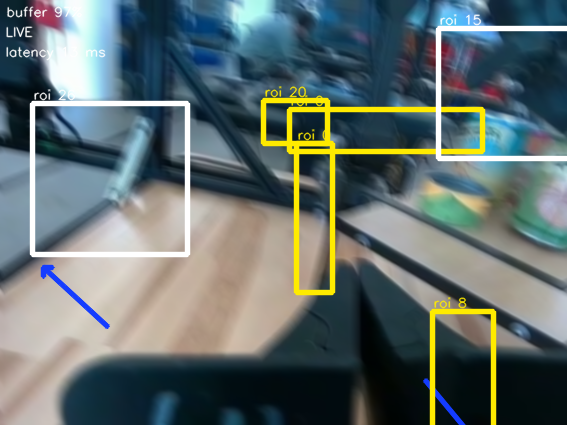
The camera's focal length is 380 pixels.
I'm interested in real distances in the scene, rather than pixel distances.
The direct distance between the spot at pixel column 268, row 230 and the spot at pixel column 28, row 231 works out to 178.2 centimeters.
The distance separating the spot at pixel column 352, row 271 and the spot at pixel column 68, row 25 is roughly 428.3 centimeters.
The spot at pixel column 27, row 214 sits 206.6 centimeters from the camera.
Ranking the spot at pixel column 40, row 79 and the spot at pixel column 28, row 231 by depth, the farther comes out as the spot at pixel column 28, row 231.
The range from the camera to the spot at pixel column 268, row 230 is 60.6 centimeters.
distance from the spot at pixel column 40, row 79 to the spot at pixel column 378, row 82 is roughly 57.3 centimeters
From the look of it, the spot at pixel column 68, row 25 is 353.3 centimeters from the camera.
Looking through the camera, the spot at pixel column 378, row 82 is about 59.5 centimeters away.
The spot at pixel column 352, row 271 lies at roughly 9.6 centimeters from the camera.
